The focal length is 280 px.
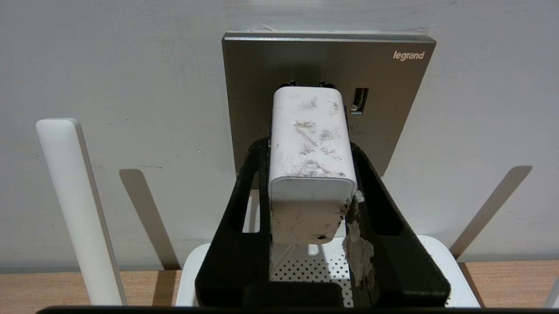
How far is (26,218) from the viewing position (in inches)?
7.59

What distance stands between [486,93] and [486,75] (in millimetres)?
12

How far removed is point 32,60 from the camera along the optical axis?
0.124 metres

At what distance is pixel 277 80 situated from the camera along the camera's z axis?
12.4 centimetres

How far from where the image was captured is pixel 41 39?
118 millimetres

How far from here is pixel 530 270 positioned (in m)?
0.249

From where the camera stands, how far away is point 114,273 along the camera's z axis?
5.14 inches

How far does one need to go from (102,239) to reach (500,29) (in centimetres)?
19.6

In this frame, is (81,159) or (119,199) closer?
(81,159)

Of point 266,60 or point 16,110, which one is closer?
point 266,60

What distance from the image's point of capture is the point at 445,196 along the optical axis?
0.198 m

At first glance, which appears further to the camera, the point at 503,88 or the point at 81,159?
the point at 503,88

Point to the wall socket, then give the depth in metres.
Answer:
[384,69], 0.123 metres

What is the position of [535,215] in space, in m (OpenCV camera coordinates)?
(0.200, 0.043, 0.220)

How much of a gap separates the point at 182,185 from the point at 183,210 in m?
0.027

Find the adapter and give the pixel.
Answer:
(309, 144)

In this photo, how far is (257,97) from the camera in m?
0.128

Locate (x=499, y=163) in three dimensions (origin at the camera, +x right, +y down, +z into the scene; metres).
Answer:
(0.140, 0.002, 0.179)
